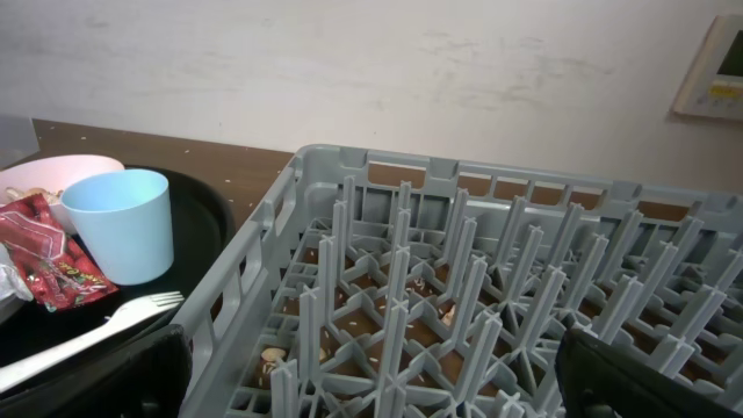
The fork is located twenty-eight centimetres from the end effector's fingertips.
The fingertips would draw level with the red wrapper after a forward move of eighteen centimetres.
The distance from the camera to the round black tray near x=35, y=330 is twenty-nine centimetres.
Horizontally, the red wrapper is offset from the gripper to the left.
